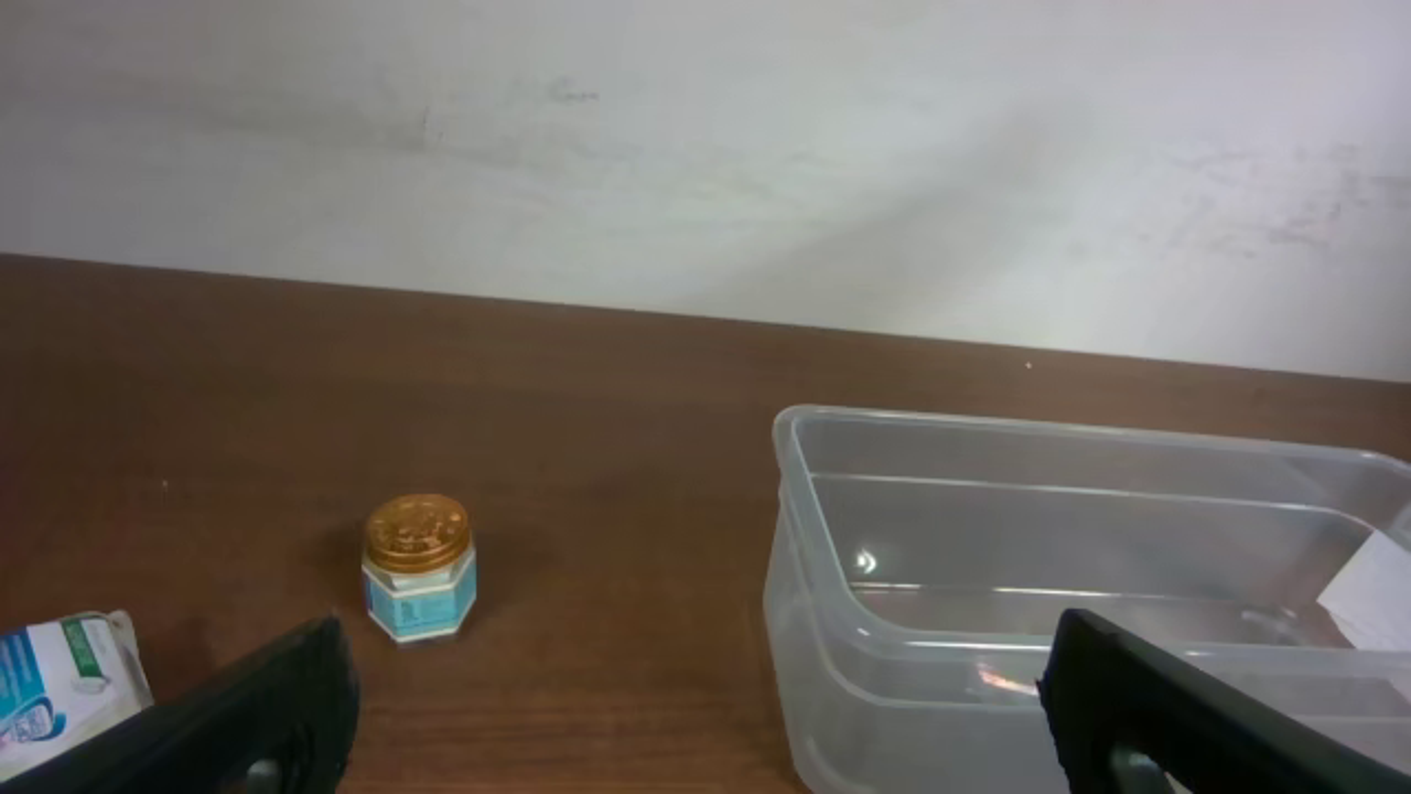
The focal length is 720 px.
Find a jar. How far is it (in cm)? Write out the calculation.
Position in the image: (419, 550)
Endpoints: (418, 495), (418, 640)
Apparent size = 640 − 495 = 145 px
Real size ≈ 5.9 cm
Depth = focal length × real size / apparent size = 720 × 5.9 / 145 = 29.3 cm
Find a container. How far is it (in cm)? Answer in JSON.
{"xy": [966, 526], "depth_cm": 35.0}
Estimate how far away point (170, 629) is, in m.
0.28
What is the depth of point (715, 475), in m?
0.43
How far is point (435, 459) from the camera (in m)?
0.41
